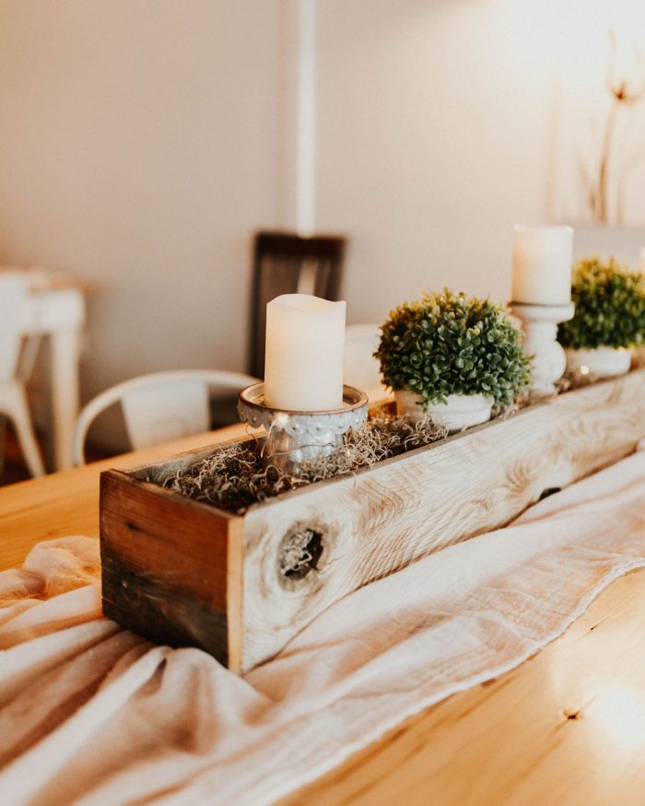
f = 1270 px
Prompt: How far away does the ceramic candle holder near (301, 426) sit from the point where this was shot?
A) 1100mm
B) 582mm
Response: A

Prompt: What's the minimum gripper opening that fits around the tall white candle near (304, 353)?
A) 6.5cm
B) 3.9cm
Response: A

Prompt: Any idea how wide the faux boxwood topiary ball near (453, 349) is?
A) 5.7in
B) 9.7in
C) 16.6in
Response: A

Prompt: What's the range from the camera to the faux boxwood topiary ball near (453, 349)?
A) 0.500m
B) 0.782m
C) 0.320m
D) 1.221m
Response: D

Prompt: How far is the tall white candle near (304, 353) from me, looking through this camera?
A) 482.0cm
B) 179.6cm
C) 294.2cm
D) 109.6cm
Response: D

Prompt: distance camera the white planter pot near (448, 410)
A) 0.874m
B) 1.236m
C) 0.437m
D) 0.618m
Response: B

